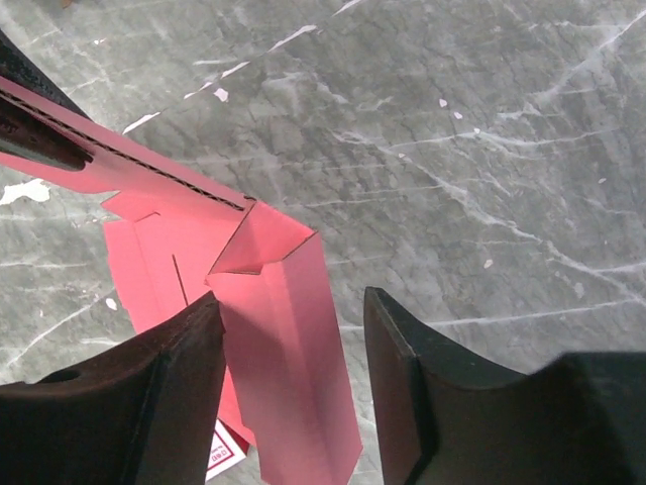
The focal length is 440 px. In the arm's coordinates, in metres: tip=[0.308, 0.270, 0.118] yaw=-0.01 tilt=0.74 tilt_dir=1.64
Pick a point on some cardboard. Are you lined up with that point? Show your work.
Cardboard: at (291, 373)
Spot straight below the gripper: (298, 295)
Gap right in the picture: about 0.000 m
Gap up in the picture: about -0.015 m
Picture right, in the arm's axes = (cos(yaw), sin(yaw)) = (cos(-0.01), sin(-0.01)) = (1.000, -0.010)
Picture up, in the arm's axes = (-sin(yaw), cos(yaw)) = (0.010, 1.000)
Move = gap right * picture right + gap up * picture up = 0.000 * (1.000, -0.010) + (-0.015) * (0.010, 1.000) = (0.000, -0.015) m
New position = tip + move = (0.308, 0.270) + (0.000, -0.015) = (0.308, 0.255) m
Length of the move = sqrt(0.000^2 + (-0.015)^2) = 0.015 m
Lined up (within 0.02 m)? 0.015 < 0.02, so yes
